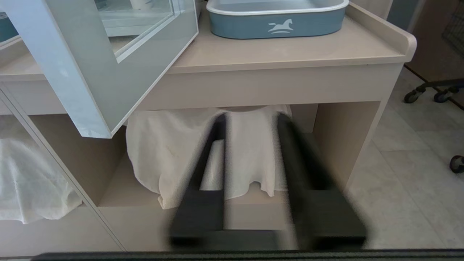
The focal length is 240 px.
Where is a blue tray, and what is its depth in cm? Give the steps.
Pixel: (277, 18)
Endpoints: (210, 19), (343, 19)
Size in pixels = 343 - 210 = 133 px
Actual size ≈ 31.7 cm
Depth = focal length × actual size / size in pixels = 240 × 31.7 / 133 = 57.2 cm
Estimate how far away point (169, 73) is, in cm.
47.4
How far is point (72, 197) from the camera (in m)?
0.803
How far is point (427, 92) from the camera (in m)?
1.998
